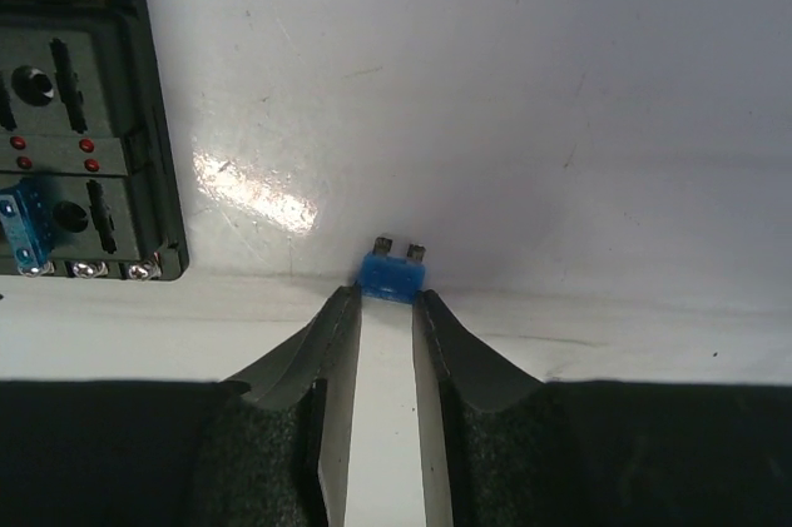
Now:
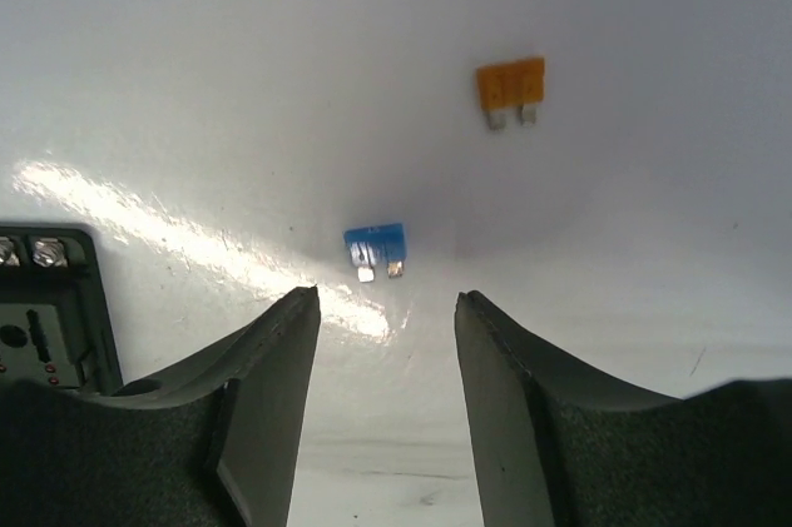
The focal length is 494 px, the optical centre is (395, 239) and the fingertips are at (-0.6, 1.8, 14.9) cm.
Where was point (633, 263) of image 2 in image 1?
out of view
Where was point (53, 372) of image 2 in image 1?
[90, 151]
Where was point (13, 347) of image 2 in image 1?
[33, 105]
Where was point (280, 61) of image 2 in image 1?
out of view
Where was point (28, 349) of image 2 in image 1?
[54, 110]
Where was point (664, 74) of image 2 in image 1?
out of view
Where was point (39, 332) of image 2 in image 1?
[70, 84]
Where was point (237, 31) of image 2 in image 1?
out of view
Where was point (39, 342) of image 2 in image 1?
[70, 100]
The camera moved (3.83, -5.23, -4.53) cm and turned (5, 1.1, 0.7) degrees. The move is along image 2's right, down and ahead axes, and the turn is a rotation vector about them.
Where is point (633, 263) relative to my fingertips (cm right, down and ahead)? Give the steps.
In image 1: out of view, so can't triangulate
Estimated depth ≈ 17.1 cm
Right of the camera = (x - centre x) · depth / focal length = (633 - 395) · 17.1 / 494 = 8.2 cm
Down from the camera = (y - centre y) · depth / focal length = (263 - 239) · 17.1 / 494 = 0.8 cm
From the fingertips = (right, down, depth) - fingertips = (8.2, 0.8, 17.1) - (-0.6, 1.8, 14.9) = (8.8, -1.0, 2.2) cm
If I closed now, would that point be between the fingertips? no
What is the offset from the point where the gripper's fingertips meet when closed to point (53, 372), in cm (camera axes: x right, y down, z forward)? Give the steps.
In image 1: (90, 151)
Lens distortion: small
Corrected for the turn = (90, 151) rotated by (-5, -1.1, -0.7) degrees = (80, 198)
Shift in y = 198 - 372 = -174 px
Pixels from centre = 198 - 239 = -41 px
Depth = (focal length · move down - pixels from centre · move ahead) / shift = (494 · (-5.23) - (-41) · (-4.53)) / (-174) = (-2583.62 - 185.73) / (-174) = -2769.35 / (-174) = 15.9 cm
Right of the camera ≈ -11.2 cm
Down from the camera ≈ 4.3 cm
From the fingertips = (right, down, depth) - fingertips = (-11.2, 4.3, 15.9) - (-0.6, 1.8, 14.9) = (-10.6, 2.5, 1.0) cm
If I closed now, would that point be between the fingertips? no
